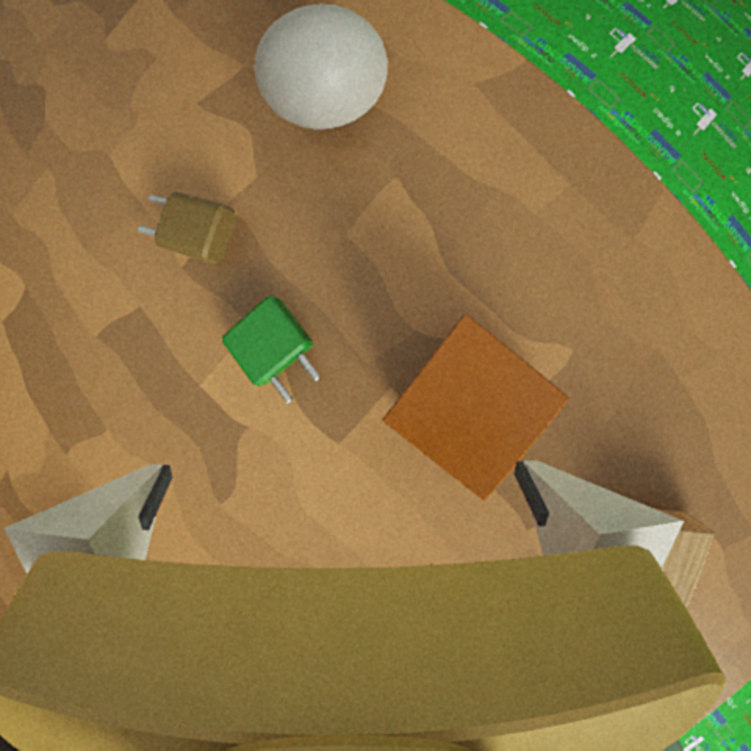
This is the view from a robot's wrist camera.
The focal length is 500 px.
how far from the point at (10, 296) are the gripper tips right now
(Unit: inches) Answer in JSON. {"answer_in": 11.9}
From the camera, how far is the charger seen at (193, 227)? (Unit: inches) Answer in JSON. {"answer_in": 9.8}
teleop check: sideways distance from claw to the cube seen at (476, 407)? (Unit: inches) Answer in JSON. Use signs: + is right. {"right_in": 2.1}
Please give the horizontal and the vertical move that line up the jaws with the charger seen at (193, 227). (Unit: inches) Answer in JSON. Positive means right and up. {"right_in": -3.1, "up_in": 2.2}
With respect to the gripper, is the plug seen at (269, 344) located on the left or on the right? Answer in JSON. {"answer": "left"}
